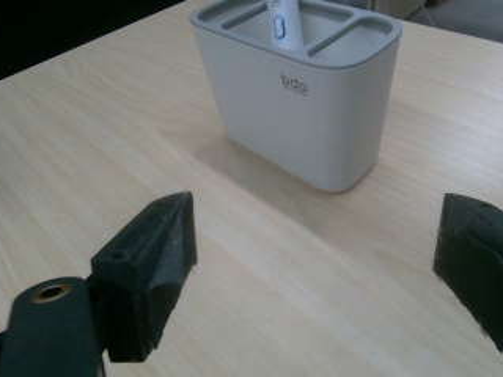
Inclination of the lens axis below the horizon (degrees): 47
